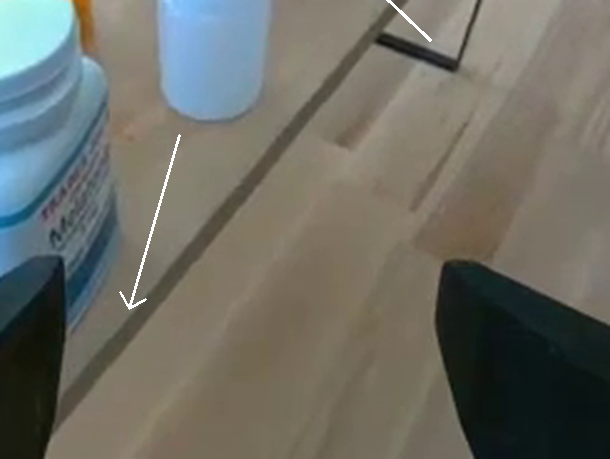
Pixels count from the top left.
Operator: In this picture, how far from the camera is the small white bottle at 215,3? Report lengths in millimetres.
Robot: ~221 millimetres
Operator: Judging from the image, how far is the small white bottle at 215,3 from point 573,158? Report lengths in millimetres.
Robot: ~308 millimetres
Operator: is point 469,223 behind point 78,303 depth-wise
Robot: yes
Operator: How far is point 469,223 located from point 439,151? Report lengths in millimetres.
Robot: ~53 millimetres
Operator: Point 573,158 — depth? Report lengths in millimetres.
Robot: ~474 millimetres
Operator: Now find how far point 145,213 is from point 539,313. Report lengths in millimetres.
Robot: ~151 millimetres
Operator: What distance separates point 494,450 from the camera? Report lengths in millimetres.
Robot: ~97 millimetres
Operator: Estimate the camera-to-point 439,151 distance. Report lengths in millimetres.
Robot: ~467 millimetres
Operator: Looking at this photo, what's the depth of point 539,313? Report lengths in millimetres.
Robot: ~93 millimetres
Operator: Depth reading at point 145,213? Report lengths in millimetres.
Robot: ~226 millimetres
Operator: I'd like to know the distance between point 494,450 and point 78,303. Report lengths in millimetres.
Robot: ~123 millimetres
